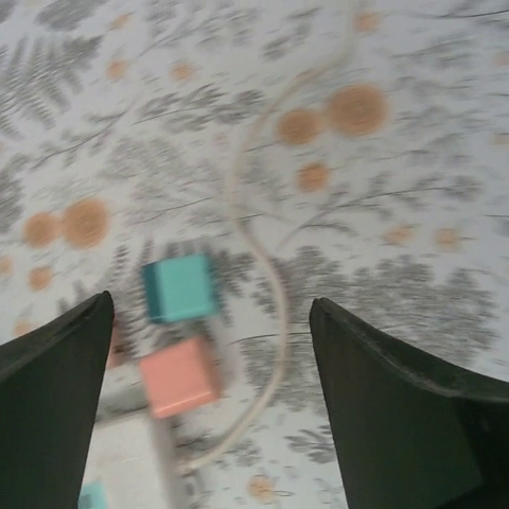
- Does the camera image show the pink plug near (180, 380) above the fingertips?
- no
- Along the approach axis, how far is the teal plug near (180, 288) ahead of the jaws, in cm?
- 7.4 centimeters
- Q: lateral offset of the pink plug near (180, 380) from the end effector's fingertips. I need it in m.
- left 0.020 meters
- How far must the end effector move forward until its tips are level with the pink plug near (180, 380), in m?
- 0.025 meters
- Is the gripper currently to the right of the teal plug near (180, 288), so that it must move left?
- yes
